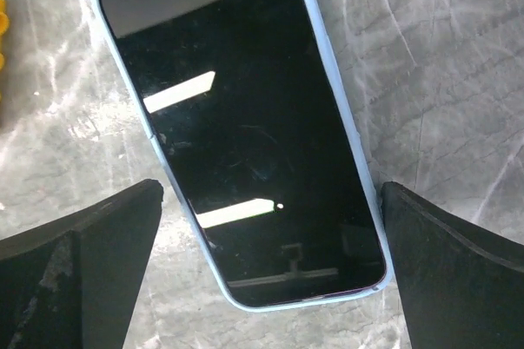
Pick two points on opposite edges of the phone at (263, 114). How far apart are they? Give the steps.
Physical span ≈ 7.5 cm
Opposite edges: (155, 149), (343, 90)
Span in pixels = √((343 − 155)² + (149 − 90)²) = 197 px
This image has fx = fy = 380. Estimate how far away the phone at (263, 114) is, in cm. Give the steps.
Depth = focal length × physical span / span in pixels = 380 × 7.5 / 197 = 14.5 cm
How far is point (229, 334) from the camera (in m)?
0.187
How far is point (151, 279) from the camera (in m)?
0.183
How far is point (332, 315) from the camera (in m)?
0.176
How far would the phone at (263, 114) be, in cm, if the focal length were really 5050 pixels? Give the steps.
Depth = focal length × physical span / span in pixels = 5050 × 7.5 / 197 = 192.3 cm
